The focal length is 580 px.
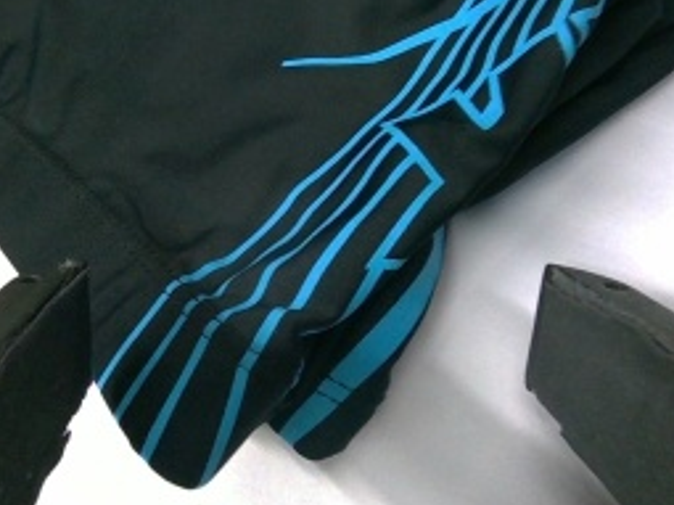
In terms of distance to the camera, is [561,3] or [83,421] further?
[83,421]

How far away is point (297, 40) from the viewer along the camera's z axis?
123 millimetres

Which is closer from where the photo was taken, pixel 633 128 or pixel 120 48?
pixel 633 128

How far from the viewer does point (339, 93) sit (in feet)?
0.36

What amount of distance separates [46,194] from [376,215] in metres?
0.08

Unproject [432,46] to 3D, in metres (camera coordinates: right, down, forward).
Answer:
(0.016, -0.036, 0.103)

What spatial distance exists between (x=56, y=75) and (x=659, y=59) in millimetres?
146

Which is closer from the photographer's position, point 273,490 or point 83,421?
point 273,490

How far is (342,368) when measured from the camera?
10.8cm

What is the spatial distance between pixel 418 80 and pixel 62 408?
3.08 inches

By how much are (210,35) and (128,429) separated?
0.10 metres

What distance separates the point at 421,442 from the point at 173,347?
51mm

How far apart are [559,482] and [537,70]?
69 millimetres

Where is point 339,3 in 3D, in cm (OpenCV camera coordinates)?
(0.0, -5.2, 12.1)

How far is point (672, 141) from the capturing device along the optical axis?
11.8 centimetres

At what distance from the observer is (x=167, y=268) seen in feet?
0.31

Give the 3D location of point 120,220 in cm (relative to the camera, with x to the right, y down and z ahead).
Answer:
(-4.4, -0.6, 11.1)

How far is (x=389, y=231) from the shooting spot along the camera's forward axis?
0.10 meters

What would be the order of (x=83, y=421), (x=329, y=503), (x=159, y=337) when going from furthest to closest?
(x=83, y=421) > (x=329, y=503) > (x=159, y=337)

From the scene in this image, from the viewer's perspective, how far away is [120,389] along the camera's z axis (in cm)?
8.5

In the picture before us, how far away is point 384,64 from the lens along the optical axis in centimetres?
10.8

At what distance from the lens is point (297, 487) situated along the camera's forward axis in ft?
0.39

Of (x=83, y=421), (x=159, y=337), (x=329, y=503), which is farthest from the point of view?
(x=83, y=421)
